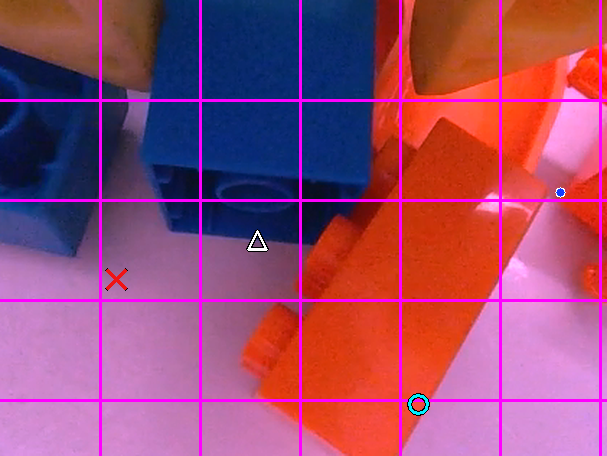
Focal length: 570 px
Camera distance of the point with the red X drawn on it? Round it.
4 in.
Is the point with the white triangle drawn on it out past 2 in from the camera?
Yes.
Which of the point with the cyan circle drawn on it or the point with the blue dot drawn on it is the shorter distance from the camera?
The point with the cyan circle drawn on it.
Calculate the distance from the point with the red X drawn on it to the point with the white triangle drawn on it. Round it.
1 in.
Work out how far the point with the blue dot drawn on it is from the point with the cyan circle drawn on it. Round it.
3 in.
